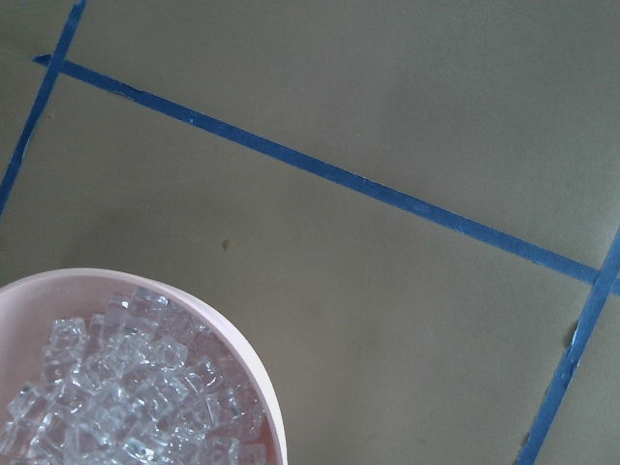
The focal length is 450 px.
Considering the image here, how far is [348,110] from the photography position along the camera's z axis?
0.985ft

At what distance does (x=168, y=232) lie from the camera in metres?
0.314

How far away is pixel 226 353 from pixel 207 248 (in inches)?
3.11

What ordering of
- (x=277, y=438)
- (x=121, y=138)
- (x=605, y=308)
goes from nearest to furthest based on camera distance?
(x=277, y=438), (x=605, y=308), (x=121, y=138)

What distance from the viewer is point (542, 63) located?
285mm

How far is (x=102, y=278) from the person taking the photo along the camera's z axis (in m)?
0.219

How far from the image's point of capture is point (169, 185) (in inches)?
12.39

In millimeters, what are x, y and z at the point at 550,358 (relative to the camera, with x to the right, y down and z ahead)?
(150, 80, 281)

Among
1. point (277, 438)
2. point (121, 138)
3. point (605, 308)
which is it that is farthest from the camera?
point (121, 138)

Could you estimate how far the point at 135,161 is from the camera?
0.318m

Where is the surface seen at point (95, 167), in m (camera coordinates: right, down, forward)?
(-0.155, -0.046, 0.322)

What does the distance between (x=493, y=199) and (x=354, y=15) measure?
15.3 cm

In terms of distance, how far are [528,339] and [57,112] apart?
0.360 metres

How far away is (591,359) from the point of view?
27.8cm

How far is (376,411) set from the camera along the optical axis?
0.963ft

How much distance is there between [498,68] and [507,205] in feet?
0.292

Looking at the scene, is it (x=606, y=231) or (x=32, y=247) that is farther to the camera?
(x=32, y=247)

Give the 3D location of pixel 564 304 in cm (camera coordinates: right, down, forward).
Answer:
(15.9, 4.6, 28.1)

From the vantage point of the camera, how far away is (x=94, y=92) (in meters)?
0.323

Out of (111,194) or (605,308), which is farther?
(111,194)

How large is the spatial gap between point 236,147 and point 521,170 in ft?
0.616

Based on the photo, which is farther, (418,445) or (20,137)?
(20,137)

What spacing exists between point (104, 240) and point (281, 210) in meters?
0.130
